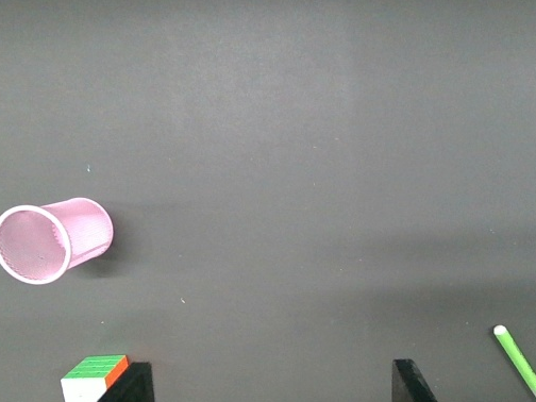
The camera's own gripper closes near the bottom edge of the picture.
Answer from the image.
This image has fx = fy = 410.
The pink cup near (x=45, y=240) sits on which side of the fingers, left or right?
left

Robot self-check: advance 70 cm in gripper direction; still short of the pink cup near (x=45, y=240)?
no

